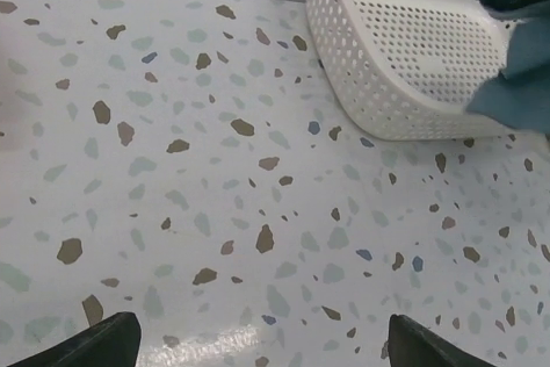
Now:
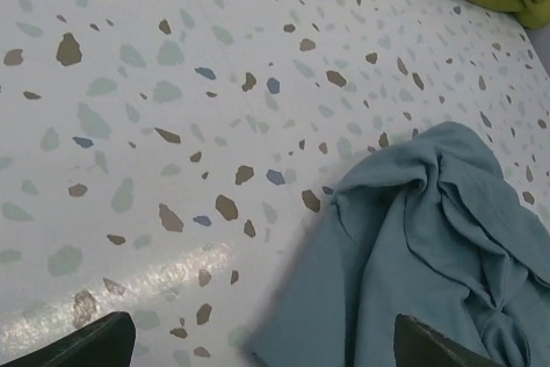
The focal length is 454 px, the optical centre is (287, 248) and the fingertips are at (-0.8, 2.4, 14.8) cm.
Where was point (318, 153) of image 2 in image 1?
[451, 329]
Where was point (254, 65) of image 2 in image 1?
[403, 245]
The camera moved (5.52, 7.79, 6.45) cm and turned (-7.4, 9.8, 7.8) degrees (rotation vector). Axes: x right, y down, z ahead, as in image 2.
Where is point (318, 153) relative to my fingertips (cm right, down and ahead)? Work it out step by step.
Same point in image 1: (451, 329)
Lens distortion: small
With the camera's turn undone = (451, 329) rotated by (7.4, -9.8, -7.8) degrees = (371, 251)
Shift in y = 251 − 153 = 98 px
Pixels from centre = 251 − 248 = 3 px
Depth = (focal length × move down − pixels from centre × move ahead) ÷ shift = (454 × 7.79 − 3 × 6.45) ÷ 98 = (3536.66 − 19.35) ÷ 98 = 3517.31 ÷ 98 = 35.9 cm
Right of the camera = (x − centre x) × depth ÷ focal length = (318 − 287) × 35.9 ÷ 454 = 2.5 cm
Down from the camera = (y − centre y) × depth ÷ focal length = (153 − 248) × 35.9 ÷ 454 = -7.5 cm
From the fingertips = (right, down, depth) − fingertips = (2.5, -7.5, 35.9) − (-0.8, 2.4, 14.8) = (3.3, -9.9, 21.1) cm
Between the fingers? no
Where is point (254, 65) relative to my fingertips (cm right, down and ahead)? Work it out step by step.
Same point in image 1: (403, 245)
Lens distortion: small
With the camera's turn undone = (403, 245) rotated by (7.4, -9.8, -7.8) degrees = (319, 177)
Shift in y = 177 − 65 = 112 px
Pixels from centre = 177 − 248 = -71 px
Depth = (focal length × move down − pixels from centre × move ahead) ÷ shift = (454 × 7.79 − (-71) × 6.45) ÷ 112 = (3536.66 − (-457.95)) ÷ 112 = 3994.61 ÷ 112 = 35.7 cm
Right of the camera = (x − centre x) × depth ÷ focal length = (254 − 287) × 35.7 ÷ 454 = -2.6 cm
Down from the camera = (y − centre y) × depth ÷ focal length = (65 − 248) × 35.7 ÷ 454 = -14.4 cm
From the fingertips = (right, down, depth) − fingertips = (-2.6, -14.4, 35.7) − (-0.8, 2.4, 14.8) = (-1.8, -16.8, 20.9) cm
Between the fingers? no
